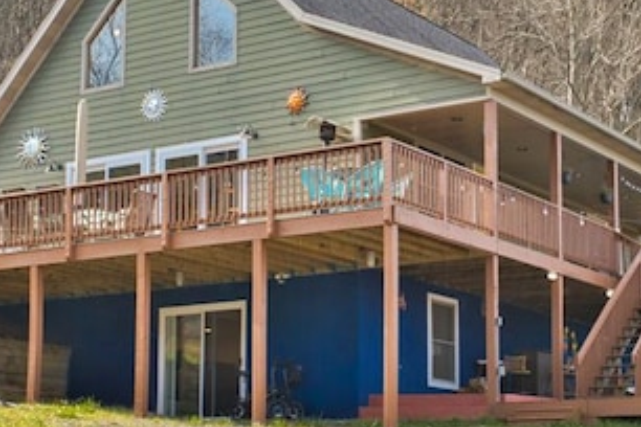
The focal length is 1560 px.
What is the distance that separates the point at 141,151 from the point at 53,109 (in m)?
2.38

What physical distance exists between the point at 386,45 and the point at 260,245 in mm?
3843

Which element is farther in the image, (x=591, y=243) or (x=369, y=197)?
(x=591, y=243)

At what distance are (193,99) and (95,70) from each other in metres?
2.64

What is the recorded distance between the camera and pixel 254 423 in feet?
68.4

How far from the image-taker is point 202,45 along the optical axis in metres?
26.3

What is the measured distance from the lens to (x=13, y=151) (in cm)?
2840

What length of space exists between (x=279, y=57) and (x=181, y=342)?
197 inches

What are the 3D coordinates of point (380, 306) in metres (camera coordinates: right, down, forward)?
(0.94, 1.47, 24.56)

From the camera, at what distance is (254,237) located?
21.7 metres

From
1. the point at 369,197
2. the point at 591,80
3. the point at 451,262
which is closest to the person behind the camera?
the point at 369,197

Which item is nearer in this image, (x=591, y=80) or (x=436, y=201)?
(x=436, y=201)

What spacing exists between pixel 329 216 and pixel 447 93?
311 cm

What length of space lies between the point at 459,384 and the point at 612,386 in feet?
10.5

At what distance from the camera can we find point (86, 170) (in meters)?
27.3

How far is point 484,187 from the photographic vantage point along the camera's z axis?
75.4ft

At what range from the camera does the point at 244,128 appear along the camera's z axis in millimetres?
25218

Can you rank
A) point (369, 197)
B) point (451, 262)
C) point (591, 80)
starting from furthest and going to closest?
point (591, 80) → point (451, 262) → point (369, 197)

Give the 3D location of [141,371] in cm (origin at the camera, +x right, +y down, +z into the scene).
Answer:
(-255, 225, 2236)

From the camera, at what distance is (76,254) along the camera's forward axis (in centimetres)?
2354

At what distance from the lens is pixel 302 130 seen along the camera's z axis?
80.5ft

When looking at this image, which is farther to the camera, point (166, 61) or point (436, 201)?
point (166, 61)

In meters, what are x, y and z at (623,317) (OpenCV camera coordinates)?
(4.95, 1.69, 25.39)
